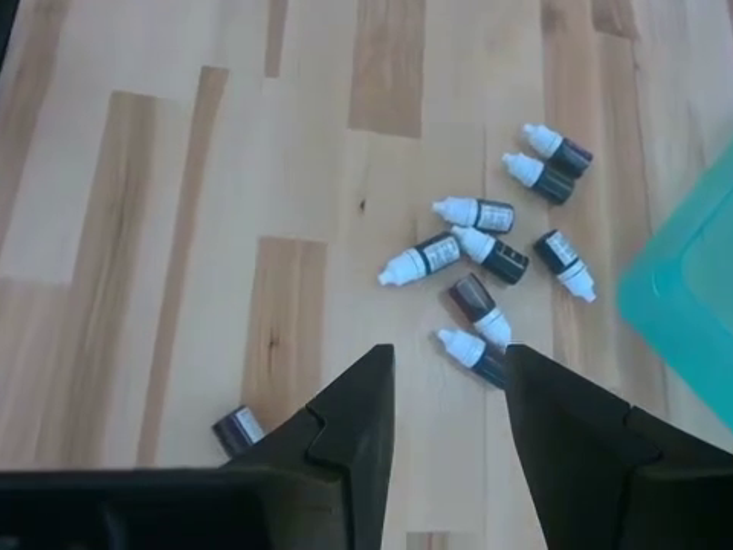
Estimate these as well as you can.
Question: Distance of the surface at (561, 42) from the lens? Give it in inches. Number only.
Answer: 13.8

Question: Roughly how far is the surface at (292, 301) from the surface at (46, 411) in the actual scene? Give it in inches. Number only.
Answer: 4.9

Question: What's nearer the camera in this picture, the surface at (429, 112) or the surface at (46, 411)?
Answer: surface at (46, 411)

